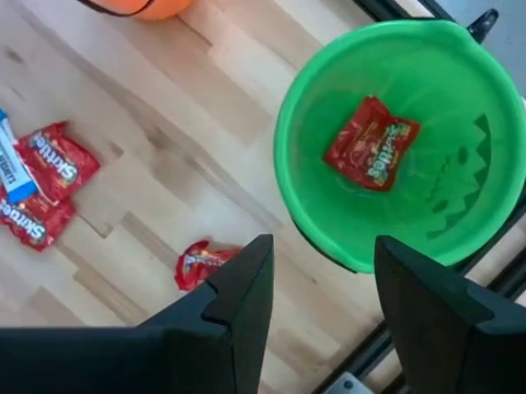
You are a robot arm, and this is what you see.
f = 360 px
If I tell someone standing where the camera is to look right of the red packet located at (61,163) to find the red candy located at (365,152), is that correct advice?
yes
If the image were cropped to keep only x < width / 2, would the red packet located at (61,163) be cut out?
no
